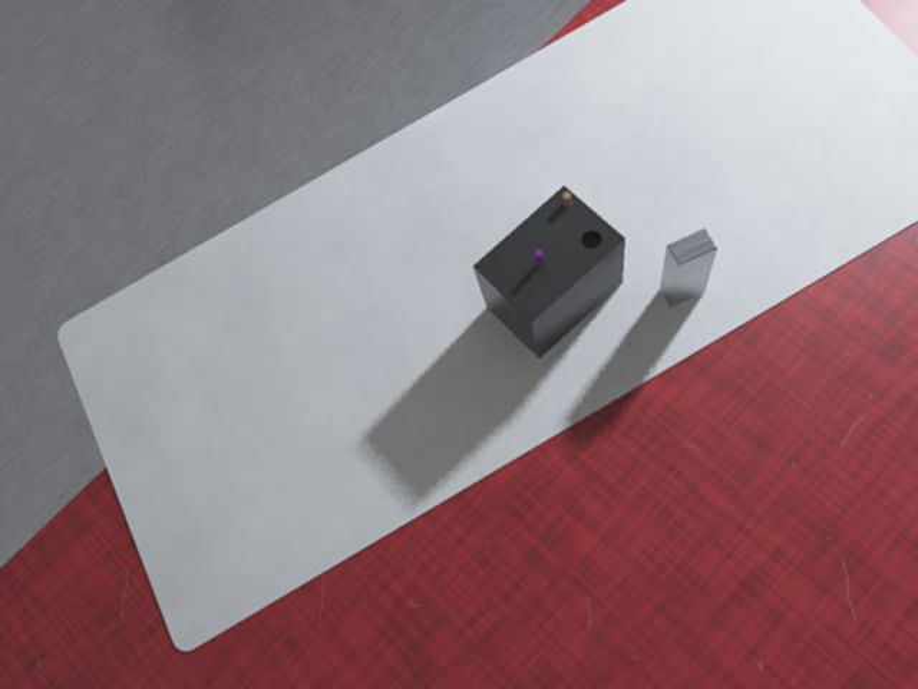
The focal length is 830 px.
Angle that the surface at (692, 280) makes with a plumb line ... 0°
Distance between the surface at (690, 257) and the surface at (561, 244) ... 0.08 metres
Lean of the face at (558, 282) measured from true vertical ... 90°
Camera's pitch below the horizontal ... 68°
